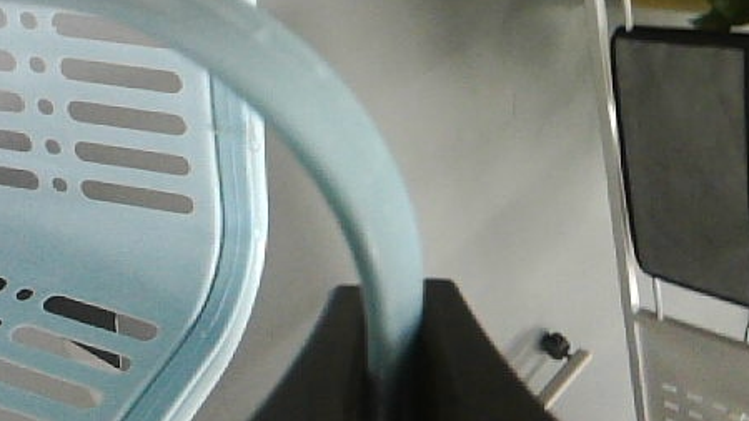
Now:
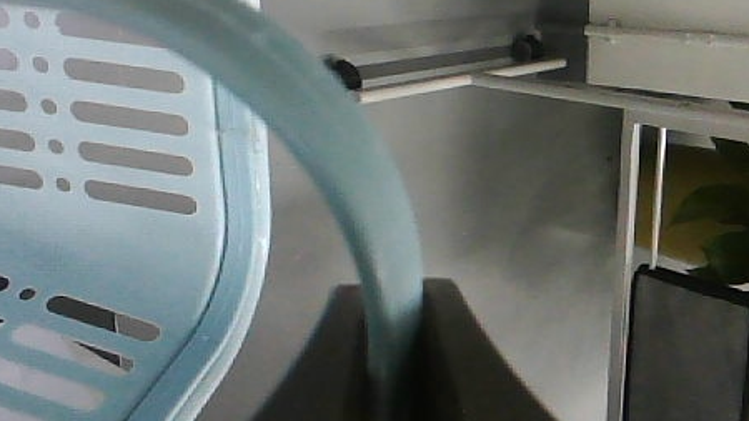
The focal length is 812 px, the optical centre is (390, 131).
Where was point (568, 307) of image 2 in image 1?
[574, 87]
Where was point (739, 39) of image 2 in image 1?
out of view
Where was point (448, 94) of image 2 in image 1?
out of view
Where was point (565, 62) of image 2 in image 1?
out of view
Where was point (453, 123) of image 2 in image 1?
out of view
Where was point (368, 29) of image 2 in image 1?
out of view
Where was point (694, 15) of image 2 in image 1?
out of view
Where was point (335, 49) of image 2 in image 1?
out of view
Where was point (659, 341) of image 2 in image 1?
[649, 107]
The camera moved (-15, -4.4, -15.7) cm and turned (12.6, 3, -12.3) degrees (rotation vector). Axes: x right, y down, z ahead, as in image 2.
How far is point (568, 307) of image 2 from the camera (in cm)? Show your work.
In image 1: (574, 87)
Lens distortion: small
Corrected for the turn = (574, 87) rotated by (-12.6, -3, 12.3) degrees = (519, 301)
Disparity in x = 519 - 568 = -49 px
Pixels from centre = 519 - 390 = 129 px
Depth = (focal length * move right - pixels from centre * move ahead) / disparity = (812 * (-15) - 129 * (-15.7)) / (-49) = (-12180 - (-2025.3)) / (-49) = -10154.7 / (-49) = 207.2 cm
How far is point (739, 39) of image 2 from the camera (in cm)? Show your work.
In image 1: out of view, so can't triangulate
Depth by eye: about 148.1 cm
